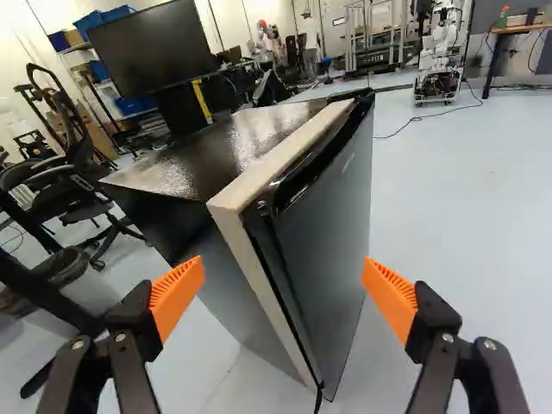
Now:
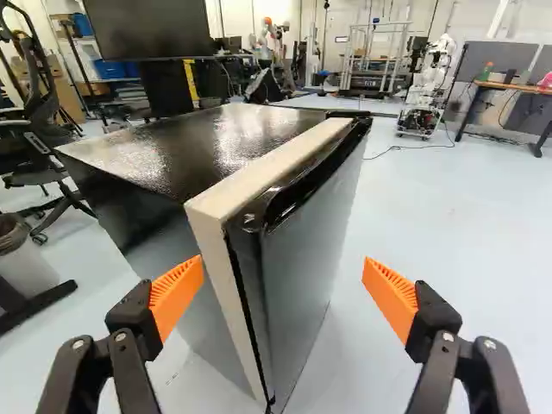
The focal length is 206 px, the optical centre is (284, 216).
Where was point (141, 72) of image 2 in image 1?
[156, 101]
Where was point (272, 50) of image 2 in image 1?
[271, 51]
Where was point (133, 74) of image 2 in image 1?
[150, 105]
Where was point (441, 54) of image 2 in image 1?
[448, 10]
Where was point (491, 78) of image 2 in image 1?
[510, 23]
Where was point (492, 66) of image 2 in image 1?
[508, 10]
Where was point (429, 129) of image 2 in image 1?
[451, 92]
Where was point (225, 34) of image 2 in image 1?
[224, 48]
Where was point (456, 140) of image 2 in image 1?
[484, 97]
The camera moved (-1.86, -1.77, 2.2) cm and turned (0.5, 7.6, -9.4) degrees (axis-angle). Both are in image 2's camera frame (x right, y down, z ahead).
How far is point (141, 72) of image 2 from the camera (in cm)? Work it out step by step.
Same point in image 1: (156, 101)
Lens distortion: small
Corrected for the turn = (156, 101) rotated by (-0.5, -7.6, 9.4) degrees = (139, 70)
Parallax in x = 139 - 141 = -2 px, too small to triangulate
Depth ≈ 308.7 cm
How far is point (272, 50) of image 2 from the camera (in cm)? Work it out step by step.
Same point in image 1: (271, 51)
Lens distortion: small
Corrected for the turn = (271, 51) rotated by (-0.5, -7.6, 9.4) degrees = (271, 50)
Parallax in x = 271 - 272 = -1 px, too small to triangulate
Depth ≈ 513.8 cm
